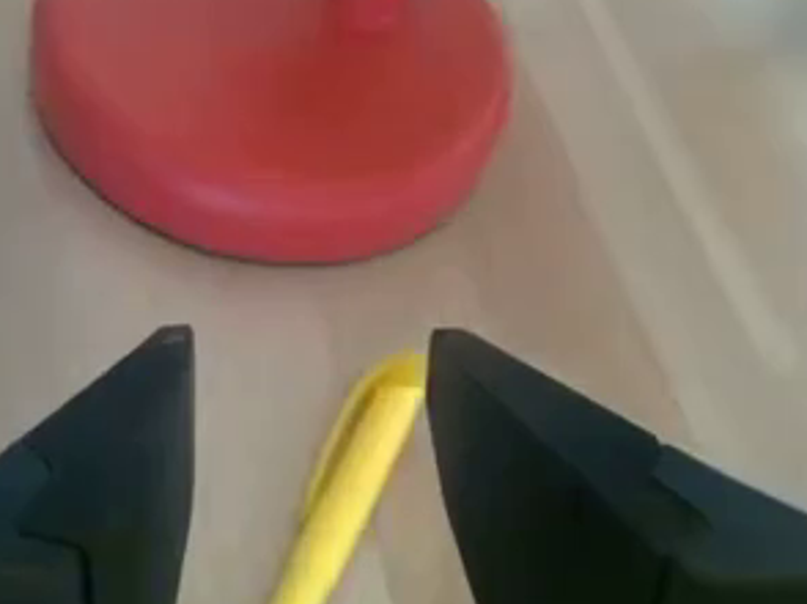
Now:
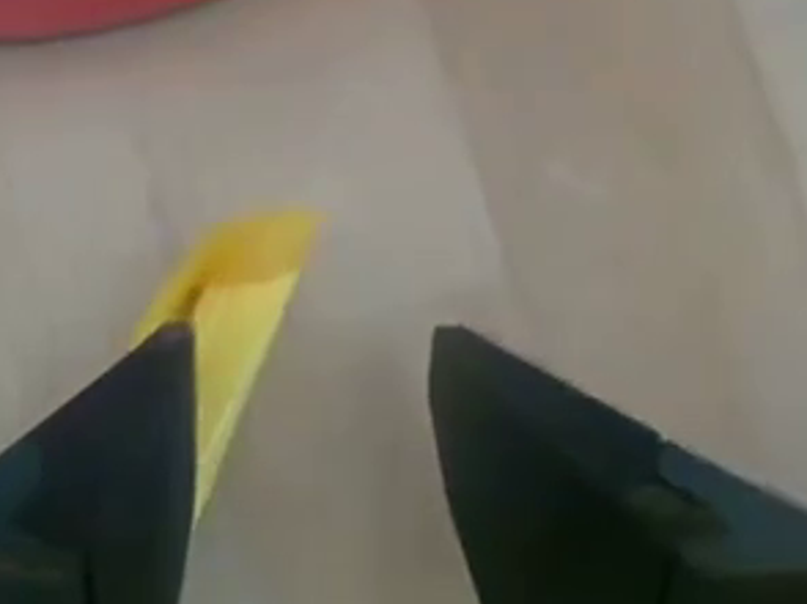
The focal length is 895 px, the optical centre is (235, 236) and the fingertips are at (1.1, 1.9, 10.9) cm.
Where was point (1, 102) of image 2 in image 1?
[250, 294]
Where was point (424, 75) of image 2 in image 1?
[473, 311]
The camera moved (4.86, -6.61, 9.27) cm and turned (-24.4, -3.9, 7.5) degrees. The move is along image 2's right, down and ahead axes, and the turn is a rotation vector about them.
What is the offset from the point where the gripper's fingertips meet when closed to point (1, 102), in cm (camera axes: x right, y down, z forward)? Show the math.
Match in image 1: (250, 294)
Lens distortion: small
Corrected for the turn = (250, 294) rotated by (24.4, 3.9, -7.5) degrees = (296, -109)
Shift in x = 296 - 1 = 295 px
Pixels from centre = 296 - 235 = 61 px
Depth = (focal length * move right - pixels from centre * move ahead) / shift = (895 * 4.86 - 61 * 9.27) / 295 = (4349.7 - 565.47) / 295 = 3784.23 / 295 = 12.8 cm
Right of the camera = (x - centre x) * depth / focal length = (1 - 235) * 12.8 / 895 = -3.3 cm
Down from the camera = (y - centre y) * depth / focal length = (102 - 236) * 12.8 / 895 = -1.9 cm
From the fingertips = (right, down, depth) - fingertips = (-3.3, -1.9, 12.8) - (1.1, 1.9, 10.9) = (-4.4, -3.8, 1.9) cm
Between the fingers? no
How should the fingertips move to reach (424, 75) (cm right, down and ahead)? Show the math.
Match in image 1: (473, 311)
Lens distortion: small
Corrected for the turn = (473, 311) rotated by (24.4, 3.9, -7.5) degrees = (540, -125)
Shift in y = -125 - 75 = -200 px
Pixels from centre = -125 - 236 = -361 px
Depth = (focal length * move down - pixels from centre * move ahead) / shift = (895 * (-6.61) - (-361) * 9.27) / (-200) = (-5915.95 - (-3346.47)) / (-200) = -2569.48 / (-200) = 12.8 cm
Right of the camera = (x - centre x) * depth / focal length = (424 - 235) * 12.8 / 895 = 2.7 cm
Down from the camera = (y - centre y) * depth / focal length = (75 - 236) * 12.8 / 895 = -2.3 cm
From the fingertips = (right, down, depth) - fingertips = (2.7, -2.3, 12.8) - (1.1, 1.9, 10.9) = (1.6, -4.2, 1.9) cm
Between the fingers? no
